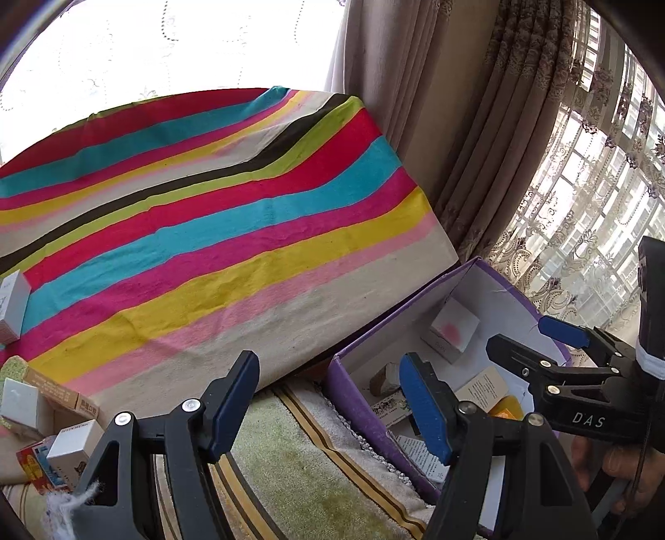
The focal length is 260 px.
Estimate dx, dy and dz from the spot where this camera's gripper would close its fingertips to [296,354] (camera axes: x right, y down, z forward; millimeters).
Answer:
(-25, 19, 66)

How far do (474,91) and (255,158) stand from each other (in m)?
0.810

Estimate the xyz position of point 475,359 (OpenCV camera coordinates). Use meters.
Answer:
(0.236, 0.115, 0.353)

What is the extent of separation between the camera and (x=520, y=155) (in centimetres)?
58.3

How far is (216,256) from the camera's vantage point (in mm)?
251

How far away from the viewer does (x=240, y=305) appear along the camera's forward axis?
0.217 meters

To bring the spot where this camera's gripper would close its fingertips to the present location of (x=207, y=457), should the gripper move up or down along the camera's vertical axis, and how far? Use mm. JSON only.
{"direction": "down", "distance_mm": 17}

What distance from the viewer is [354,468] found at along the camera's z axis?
131 mm

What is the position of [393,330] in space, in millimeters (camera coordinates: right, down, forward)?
(76, 51, 291)

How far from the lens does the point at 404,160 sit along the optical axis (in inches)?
27.32

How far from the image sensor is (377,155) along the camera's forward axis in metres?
0.375

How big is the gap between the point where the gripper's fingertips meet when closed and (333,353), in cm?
9.5

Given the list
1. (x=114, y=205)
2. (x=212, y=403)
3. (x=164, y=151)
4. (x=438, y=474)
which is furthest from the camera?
(x=164, y=151)

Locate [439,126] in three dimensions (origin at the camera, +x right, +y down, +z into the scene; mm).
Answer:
(364, -526, 660)

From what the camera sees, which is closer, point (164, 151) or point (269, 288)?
point (269, 288)

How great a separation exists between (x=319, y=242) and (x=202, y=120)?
0.459m

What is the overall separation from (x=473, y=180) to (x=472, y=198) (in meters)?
0.068

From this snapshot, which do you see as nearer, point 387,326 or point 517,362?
point 517,362

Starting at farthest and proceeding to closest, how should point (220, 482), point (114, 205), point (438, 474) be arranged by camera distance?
point (114, 205) → point (438, 474) → point (220, 482)

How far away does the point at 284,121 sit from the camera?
0.436 meters

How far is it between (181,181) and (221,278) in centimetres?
25.3

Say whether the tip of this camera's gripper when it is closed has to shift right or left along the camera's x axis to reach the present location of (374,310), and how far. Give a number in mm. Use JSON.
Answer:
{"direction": "right", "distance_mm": 45}

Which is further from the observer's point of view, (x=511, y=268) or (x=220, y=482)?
(x=511, y=268)

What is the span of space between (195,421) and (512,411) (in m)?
0.375

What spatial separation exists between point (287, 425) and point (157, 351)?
0.387ft

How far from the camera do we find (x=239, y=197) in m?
0.339

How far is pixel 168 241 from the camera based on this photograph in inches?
9.82
